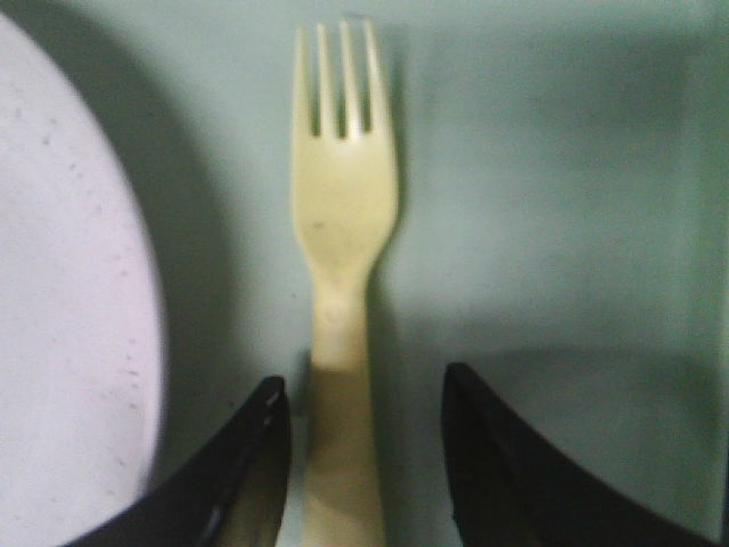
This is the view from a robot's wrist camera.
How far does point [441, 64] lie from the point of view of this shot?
Somewhere near 5.2 in.
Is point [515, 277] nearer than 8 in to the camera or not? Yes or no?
Yes
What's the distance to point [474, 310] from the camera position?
Point [474, 310] sits about 5.0 in away.
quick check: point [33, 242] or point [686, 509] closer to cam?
Point [686, 509] is nearer.
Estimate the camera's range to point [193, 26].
It's about 5.5 in away.
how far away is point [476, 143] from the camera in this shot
I'd estimate 5.1 in.
